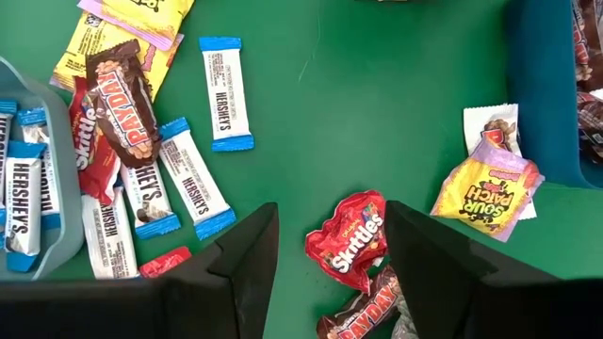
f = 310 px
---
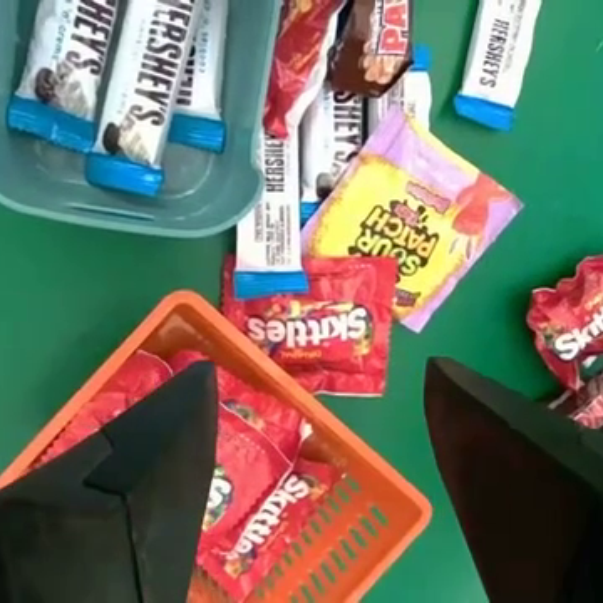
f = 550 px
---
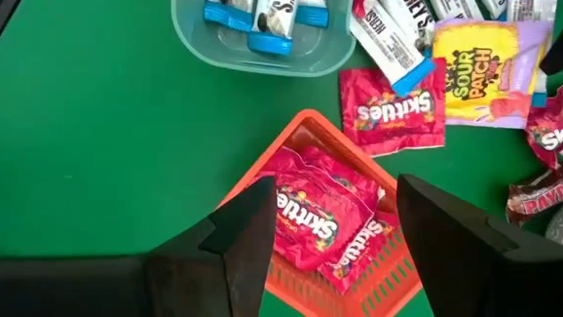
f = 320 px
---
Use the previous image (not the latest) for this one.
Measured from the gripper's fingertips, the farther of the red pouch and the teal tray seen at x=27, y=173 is the red pouch.
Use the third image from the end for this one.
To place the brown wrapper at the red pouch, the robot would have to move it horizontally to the right in the image.
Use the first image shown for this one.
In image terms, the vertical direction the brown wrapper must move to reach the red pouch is down.
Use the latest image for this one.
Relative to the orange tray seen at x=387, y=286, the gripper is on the left.
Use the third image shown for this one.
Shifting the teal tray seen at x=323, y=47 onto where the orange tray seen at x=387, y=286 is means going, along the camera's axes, 5.1 centimetres right, 17.7 centimetres down and 2.6 centimetres forward.
